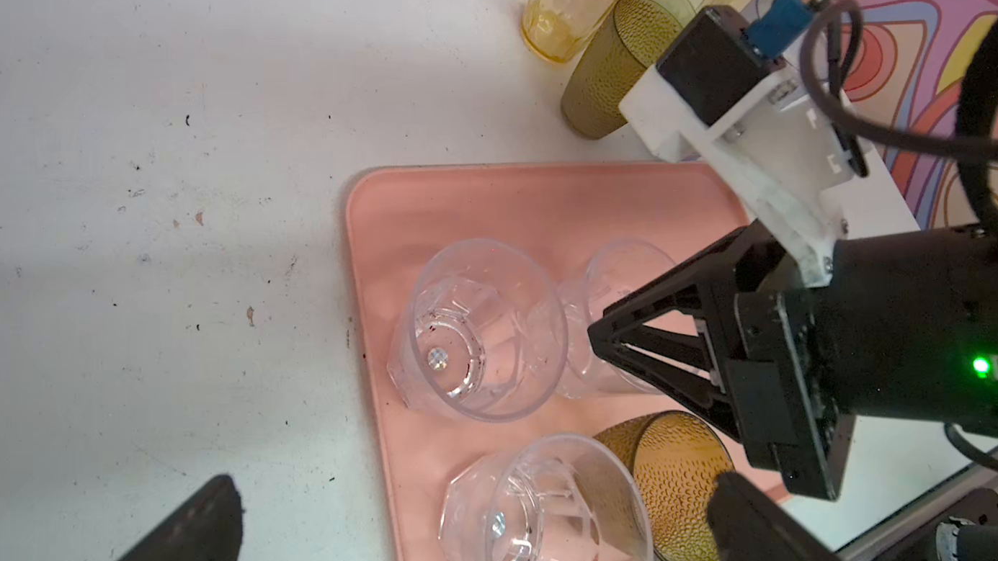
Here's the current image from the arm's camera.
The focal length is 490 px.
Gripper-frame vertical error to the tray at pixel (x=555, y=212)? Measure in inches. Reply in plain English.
The up/down offset of the tray at pixel (x=555, y=212) from the tool axis, in the gripper's own frame, is 3.0 in down.

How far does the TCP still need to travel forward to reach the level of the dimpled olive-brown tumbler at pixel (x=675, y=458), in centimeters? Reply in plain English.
The approach depth from the fingertips to the dimpled olive-brown tumbler at pixel (x=675, y=458) is about 11.4 cm.

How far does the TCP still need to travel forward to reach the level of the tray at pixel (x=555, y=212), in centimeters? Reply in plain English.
The approach depth from the fingertips to the tray at pixel (x=555, y=212) is about 29.1 cm.

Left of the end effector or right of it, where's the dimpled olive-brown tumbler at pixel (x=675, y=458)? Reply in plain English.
For alignment with the dimpled olive-brown tumbler at pixel (x=675, y=458), the direction of travel is right.

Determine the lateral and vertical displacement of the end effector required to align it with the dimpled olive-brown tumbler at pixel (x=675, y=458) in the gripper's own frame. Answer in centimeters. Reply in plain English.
The sideways and vertical offset from the gripper's axis to the dimpled olive-brown tumbler at pixel (x=675, y=458) is 10.6 cm to the right and 12.7 cm down.

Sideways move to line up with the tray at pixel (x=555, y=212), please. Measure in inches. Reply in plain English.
Measured left/right from the fingertips, the tray at pixel (x=555, y=212) sits 2.6 in to the right.

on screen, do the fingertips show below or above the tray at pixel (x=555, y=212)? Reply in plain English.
In the image, the fingertips are below the tray at pixel (x=555, y=212).

